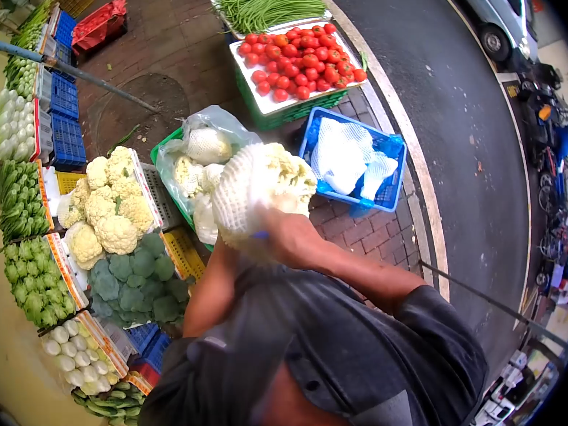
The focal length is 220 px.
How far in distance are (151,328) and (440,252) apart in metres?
2.516

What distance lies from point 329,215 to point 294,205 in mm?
1040

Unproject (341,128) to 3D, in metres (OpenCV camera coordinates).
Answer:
(0.289, -0.414, 1.022)

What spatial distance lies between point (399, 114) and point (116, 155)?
6.552 feet

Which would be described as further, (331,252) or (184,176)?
(184,176)

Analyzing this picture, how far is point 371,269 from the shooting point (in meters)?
0.356

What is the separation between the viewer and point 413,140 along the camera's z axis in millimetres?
1566

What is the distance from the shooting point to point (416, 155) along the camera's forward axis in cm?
160.1

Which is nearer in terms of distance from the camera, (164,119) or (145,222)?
(145,222)

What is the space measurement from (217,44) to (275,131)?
795 millimetres

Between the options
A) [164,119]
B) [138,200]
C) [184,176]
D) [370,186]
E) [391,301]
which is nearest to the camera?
[391,301]

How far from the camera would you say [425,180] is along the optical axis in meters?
1.627

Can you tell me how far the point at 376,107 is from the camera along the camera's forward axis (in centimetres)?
140.3

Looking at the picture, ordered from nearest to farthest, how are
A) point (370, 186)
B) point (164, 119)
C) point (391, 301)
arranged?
point (391, 301) → point (370, 186) → point (164, 119)

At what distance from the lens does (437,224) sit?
5.507ft

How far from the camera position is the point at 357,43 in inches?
56.75

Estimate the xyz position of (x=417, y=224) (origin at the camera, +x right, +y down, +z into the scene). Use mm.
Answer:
(1055, 96, 1524)

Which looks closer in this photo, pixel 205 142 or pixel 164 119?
pixel 205 142

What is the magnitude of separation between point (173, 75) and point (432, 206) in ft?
7.576

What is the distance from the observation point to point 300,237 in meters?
0.347

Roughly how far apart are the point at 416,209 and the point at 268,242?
155.4cm

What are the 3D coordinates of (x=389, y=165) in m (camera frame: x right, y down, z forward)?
(0.560, -0.242, 1.064)

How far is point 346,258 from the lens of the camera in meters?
0.357
